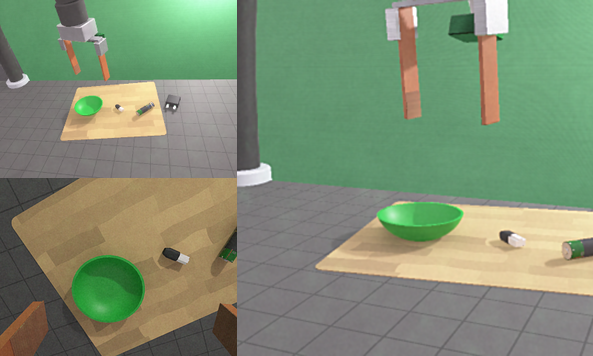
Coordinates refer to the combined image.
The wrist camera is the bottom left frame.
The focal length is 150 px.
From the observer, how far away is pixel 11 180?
0.187m

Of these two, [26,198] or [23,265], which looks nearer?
[26,198]

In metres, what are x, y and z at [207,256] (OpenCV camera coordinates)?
(0.128, -0.015, 0.218)

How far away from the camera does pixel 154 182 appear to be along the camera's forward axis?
191mm

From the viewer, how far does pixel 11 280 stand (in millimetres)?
222

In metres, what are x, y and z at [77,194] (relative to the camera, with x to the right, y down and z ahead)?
(-0.052, -0.092, 0.192)

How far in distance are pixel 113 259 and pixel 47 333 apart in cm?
16.6

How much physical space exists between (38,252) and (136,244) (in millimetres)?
136

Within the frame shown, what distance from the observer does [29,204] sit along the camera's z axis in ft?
0.640

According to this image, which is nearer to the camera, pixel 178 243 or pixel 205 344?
pixel 178 243

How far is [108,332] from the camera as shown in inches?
9.78

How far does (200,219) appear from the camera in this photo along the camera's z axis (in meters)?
0.204

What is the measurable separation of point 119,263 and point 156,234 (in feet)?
0.212

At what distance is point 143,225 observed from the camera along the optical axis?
0.671 feet

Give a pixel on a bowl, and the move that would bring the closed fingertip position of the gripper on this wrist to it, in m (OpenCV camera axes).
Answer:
(108, 288), offset (-0.024, 0.001, 0.127)

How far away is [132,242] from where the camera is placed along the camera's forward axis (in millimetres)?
210

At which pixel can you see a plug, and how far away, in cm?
(175, 255), 20.5 cm

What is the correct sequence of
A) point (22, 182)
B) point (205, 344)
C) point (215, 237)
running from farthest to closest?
point (205, 344), point (215, 237), point (22, 182)

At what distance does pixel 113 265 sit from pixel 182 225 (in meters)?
0.108
